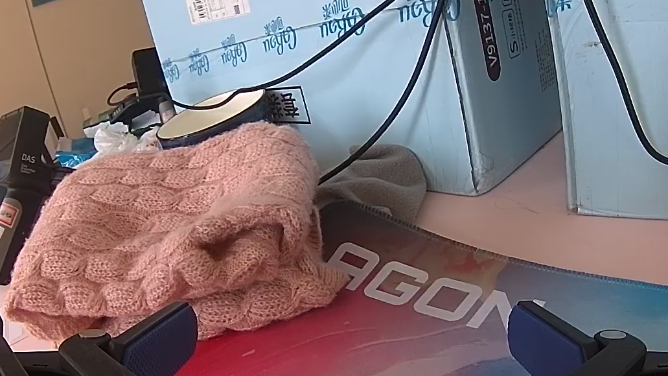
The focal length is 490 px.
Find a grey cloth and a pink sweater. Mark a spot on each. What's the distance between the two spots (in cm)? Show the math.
Grey cloth: at (385, 177), depth ≈ 34.4 cm
Pink sweater: at (212, 224), depth ≈ 21.9 cm
Gap in the image plane ≈ 9.3 cm
Depth gap = 34.4 − 21.9 = 12.5 cm
Distance = √(gap in the image plane² + depth gap²) = √(9.3² + 12.5²) = 15.6 cm
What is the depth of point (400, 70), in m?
0.336
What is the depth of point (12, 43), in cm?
148.7
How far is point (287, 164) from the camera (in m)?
0.268
